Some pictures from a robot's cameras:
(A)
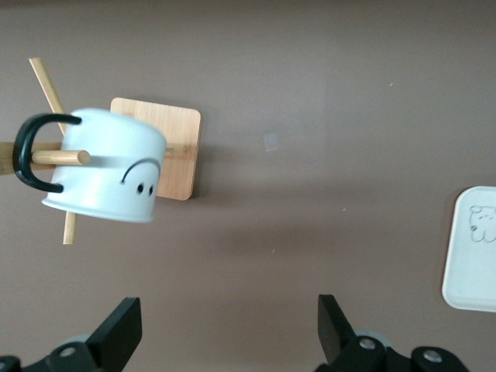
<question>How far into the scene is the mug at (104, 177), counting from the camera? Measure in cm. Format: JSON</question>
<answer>{"estimate_cm": 24.7}</answer>
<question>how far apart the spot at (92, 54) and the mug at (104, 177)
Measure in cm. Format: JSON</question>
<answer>{"estimate_cm": 38.6}</answer>
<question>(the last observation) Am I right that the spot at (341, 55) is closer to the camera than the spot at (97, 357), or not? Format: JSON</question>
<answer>{"estimate": false}</answer>
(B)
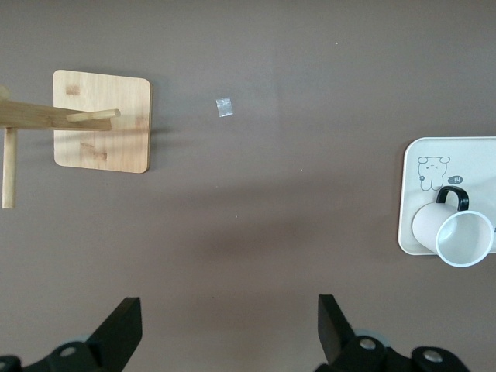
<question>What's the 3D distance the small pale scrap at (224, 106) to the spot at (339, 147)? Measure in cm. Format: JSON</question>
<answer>{"estimate_cm": 21.4}</answer>
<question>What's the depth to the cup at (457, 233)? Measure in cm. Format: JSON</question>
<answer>{"estimate_cm": 54.8}</answer>
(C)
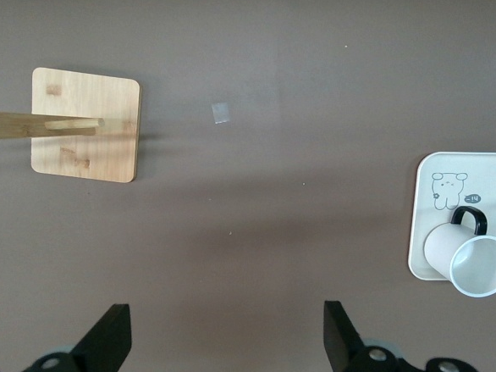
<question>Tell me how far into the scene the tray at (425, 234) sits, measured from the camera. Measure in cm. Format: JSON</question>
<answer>{"estimate_cm": 54.9}</answer>
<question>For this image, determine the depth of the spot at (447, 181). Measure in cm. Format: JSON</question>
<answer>{"estimate_cm": 53.6}</answer>
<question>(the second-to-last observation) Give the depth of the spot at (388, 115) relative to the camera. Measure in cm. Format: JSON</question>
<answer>{"estimate_cm": 52.5}</answer>
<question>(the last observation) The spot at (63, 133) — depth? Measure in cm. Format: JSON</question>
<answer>{"estimate_cm": 41.3}</answer>
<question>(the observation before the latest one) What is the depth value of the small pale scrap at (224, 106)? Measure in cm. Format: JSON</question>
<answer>{"estimate_cm": 51.6}</answer>
